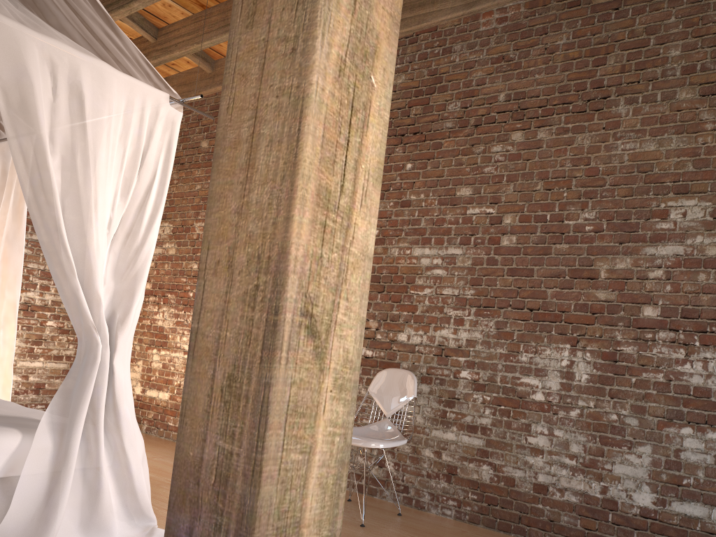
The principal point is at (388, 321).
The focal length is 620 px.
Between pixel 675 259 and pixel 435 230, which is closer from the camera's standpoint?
pixel 675 259

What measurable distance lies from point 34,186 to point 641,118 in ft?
10.1

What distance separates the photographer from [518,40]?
13.0ft

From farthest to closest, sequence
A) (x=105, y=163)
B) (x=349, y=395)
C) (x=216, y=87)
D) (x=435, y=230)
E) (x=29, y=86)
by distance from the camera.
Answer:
(x=216, y=87) → (x=435, y=230) → (x=105, y=163) → (x=29, y=86) → (x=349, y=395)

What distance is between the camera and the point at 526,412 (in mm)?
3674

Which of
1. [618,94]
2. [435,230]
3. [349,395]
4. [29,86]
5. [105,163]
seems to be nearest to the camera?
[349,395]

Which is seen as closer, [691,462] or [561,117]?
[691,462]

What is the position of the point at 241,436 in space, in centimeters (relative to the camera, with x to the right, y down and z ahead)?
(-30, 24, 127)

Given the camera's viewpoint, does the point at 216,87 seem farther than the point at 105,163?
Yes

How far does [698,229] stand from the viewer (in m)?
3.24

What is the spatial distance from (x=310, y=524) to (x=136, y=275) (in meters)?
1.88

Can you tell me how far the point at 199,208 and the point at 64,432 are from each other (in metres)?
3.31

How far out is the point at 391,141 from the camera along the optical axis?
444cm

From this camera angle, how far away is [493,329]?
3.84 meters

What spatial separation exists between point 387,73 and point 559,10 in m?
2.88

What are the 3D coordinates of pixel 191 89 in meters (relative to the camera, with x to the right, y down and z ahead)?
(-1.84, -2.17, 5.74)

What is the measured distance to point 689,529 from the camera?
3.13 meters

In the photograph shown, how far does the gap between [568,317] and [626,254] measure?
0.47 meters

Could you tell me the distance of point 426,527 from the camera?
362 centimetres

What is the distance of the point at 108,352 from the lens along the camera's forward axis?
275cm

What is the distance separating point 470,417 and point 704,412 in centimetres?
132

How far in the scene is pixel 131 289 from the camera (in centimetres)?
281

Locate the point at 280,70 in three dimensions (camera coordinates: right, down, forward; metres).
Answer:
(-0.23, -0.54, 1.32)
